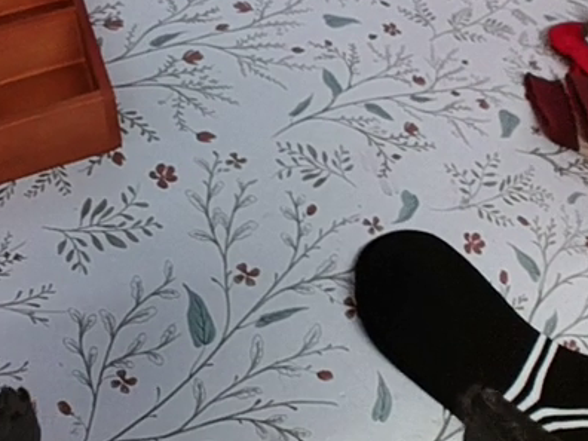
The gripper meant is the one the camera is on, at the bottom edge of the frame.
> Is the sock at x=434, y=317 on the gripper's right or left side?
right
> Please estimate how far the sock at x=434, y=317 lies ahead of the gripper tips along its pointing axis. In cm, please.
13.8 cm
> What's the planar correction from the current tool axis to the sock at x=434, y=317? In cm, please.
10.4 cm right, 9.8 cm down
